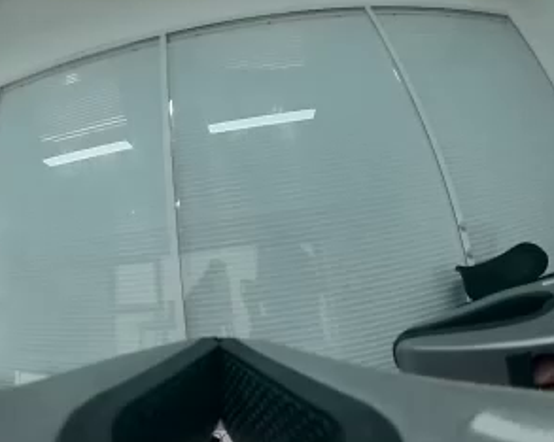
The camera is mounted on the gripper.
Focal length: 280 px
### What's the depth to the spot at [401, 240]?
104.0 centimetres

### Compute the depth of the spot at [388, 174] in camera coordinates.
108.5 centimetres

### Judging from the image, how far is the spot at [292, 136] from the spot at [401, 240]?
56.2 centimetres

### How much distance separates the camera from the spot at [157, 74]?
111.6 centimetres

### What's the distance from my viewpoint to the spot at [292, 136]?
109.1 centimetres

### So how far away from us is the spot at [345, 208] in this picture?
105.1 centimetres

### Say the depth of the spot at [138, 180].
101.4 centimetres

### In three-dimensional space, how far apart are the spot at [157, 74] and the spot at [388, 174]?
107.8 centimetres

